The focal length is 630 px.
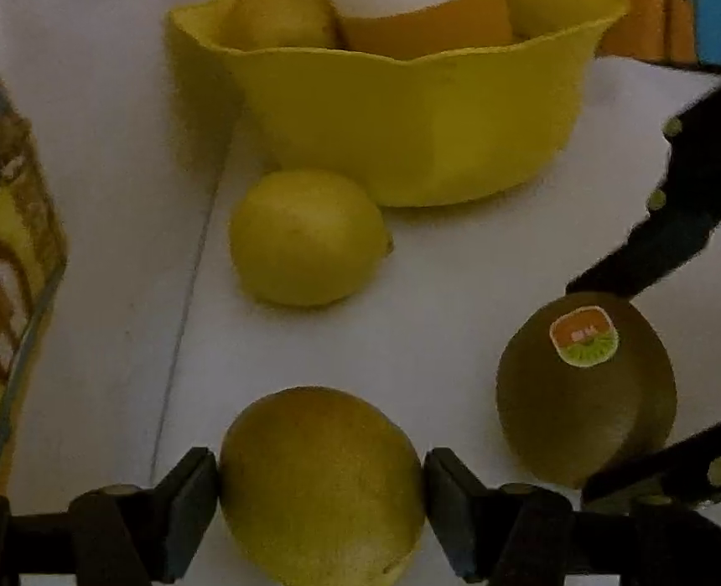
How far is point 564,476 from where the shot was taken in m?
0.164

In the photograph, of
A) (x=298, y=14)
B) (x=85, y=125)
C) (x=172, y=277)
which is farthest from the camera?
(x=298, y=14)

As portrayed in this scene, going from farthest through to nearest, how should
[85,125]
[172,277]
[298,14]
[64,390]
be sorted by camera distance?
1. [298,14]
2. [172,277]
3. [85,125]
4. [64,390]

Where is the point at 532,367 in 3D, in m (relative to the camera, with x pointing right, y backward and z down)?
(0.049, -0.170, 0.021)

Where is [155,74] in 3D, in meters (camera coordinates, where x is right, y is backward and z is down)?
(-0.085, -0.240, -0.093)

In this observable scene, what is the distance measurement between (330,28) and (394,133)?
68mm

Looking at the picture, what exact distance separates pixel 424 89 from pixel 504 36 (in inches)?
3.12

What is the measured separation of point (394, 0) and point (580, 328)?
156 millimetres

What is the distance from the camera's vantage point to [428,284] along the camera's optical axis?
0.261 meters

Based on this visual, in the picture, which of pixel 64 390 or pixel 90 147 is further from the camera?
pixel 90 147

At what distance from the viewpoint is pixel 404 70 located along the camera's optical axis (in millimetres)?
210

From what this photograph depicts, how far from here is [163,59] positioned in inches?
9.89

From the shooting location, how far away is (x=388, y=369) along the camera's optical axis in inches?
8.99

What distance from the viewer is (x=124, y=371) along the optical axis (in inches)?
7.11

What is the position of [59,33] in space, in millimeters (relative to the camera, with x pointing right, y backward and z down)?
(-89, -159, -79)

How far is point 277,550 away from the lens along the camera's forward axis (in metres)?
0.140

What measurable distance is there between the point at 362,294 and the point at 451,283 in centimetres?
3.7

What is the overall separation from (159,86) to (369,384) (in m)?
0.150

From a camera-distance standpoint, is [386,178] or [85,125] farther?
[386,178]

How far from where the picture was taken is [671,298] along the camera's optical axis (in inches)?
9.44

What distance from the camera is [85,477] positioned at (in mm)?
145

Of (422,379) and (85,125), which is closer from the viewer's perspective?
(85,125)

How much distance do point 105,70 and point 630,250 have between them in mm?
182
